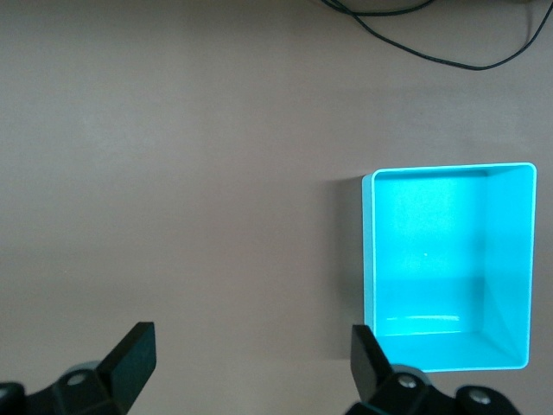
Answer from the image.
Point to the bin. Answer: 367,260
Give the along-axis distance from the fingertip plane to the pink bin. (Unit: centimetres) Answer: not in this picture
